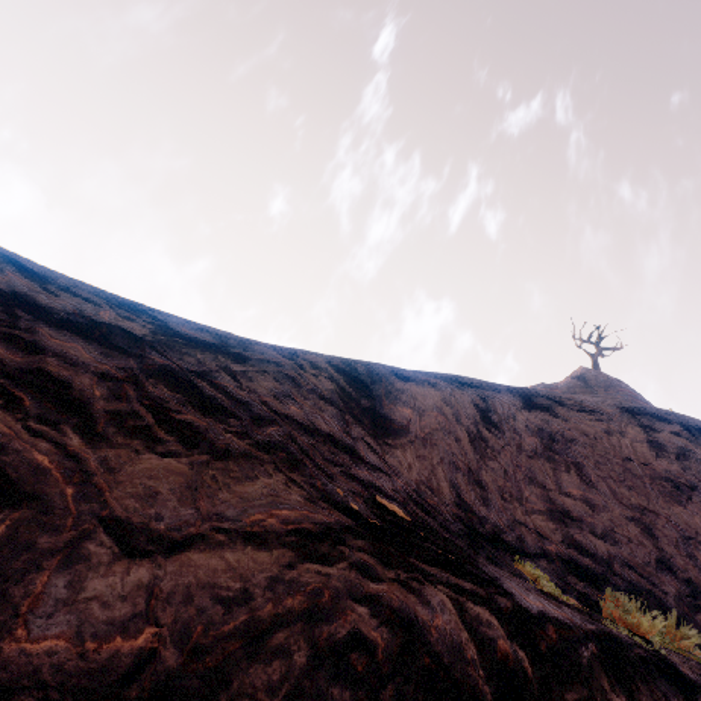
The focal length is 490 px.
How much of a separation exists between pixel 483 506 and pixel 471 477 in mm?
581

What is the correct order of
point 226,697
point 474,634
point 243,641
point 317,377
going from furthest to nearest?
point 317,377
point 474,634
point 243,641
point 226,697

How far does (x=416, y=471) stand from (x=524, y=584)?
99.8 inches

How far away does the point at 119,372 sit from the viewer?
4.08 m

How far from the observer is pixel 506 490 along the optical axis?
785 centimetres

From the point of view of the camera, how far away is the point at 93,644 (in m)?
2.02

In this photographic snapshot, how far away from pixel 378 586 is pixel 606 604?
14.6 feet

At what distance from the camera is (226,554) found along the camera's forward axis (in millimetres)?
2751

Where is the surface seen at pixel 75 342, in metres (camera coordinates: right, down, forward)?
(-2.27, -0.05, 4.13)

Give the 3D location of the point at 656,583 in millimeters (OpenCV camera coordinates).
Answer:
(4771, 3652, 7130)

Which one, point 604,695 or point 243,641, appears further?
point 604,695

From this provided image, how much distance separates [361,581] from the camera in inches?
112

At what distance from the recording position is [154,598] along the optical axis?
233 centimetres

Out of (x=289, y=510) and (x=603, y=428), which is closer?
(x=289, y=510)

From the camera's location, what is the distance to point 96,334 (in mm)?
4480

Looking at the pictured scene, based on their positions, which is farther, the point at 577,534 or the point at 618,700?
the point at 577,534

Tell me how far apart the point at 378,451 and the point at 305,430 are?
1.36 metres

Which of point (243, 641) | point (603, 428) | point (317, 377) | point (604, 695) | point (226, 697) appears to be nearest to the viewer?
point (226, 697)

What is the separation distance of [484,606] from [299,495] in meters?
1.55

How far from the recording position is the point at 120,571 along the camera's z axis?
7.86ft

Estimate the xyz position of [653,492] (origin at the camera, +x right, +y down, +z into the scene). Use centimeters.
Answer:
(596, 282, 912)

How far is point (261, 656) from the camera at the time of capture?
2.25 meters

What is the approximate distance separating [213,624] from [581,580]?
6.15 m
